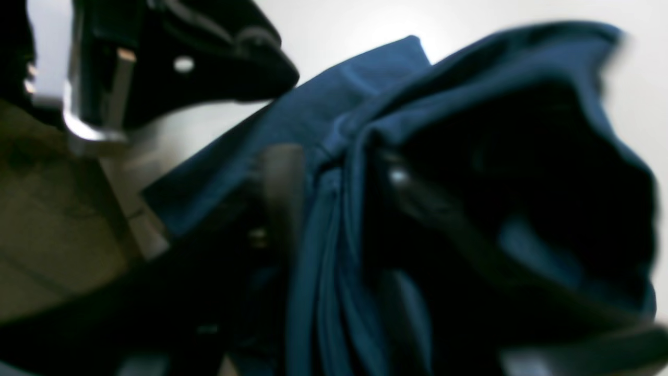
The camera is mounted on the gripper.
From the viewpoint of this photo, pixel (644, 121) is 0.184 m away.
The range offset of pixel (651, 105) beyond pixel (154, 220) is 0.029 m.
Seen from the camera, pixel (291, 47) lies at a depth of 0.191 m.
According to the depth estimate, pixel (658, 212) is 0.158 m from the camera.
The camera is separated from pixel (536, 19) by 0.194 m.
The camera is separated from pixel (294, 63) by 0.188 m.
